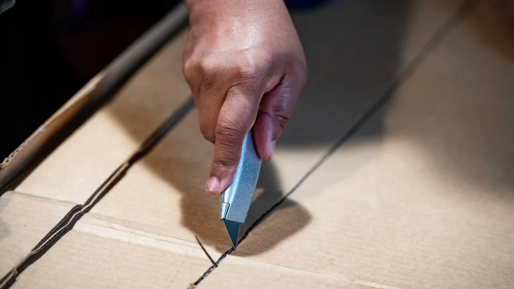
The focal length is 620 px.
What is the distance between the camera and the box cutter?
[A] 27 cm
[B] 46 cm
B
